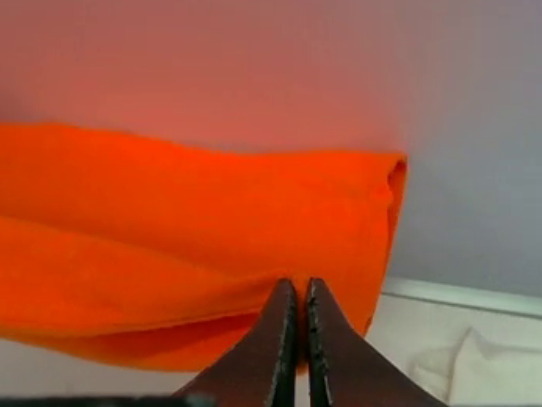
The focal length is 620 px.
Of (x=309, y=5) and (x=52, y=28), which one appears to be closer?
(x=309, y=5)

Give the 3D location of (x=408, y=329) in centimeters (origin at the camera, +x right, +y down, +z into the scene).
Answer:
(14.1, 13.0, 62.8)

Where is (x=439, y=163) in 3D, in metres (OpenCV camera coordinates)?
(0.140, -0.033, 0.504)

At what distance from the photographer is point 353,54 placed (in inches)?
16.94

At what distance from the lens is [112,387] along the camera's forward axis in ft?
2.085

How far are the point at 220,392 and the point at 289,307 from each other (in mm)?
43

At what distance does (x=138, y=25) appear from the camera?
0.459 m

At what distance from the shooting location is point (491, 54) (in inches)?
15.81

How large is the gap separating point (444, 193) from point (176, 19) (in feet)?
0.879

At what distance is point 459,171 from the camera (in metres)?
0.508

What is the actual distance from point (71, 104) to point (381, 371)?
517 millimetres

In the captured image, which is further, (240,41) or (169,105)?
(169,105)

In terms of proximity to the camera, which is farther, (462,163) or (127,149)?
(127,149)

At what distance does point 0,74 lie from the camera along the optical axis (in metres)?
0.545

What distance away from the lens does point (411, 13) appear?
39.1cm

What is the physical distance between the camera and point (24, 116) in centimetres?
58.6

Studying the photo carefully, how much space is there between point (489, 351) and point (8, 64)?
0.502 meters
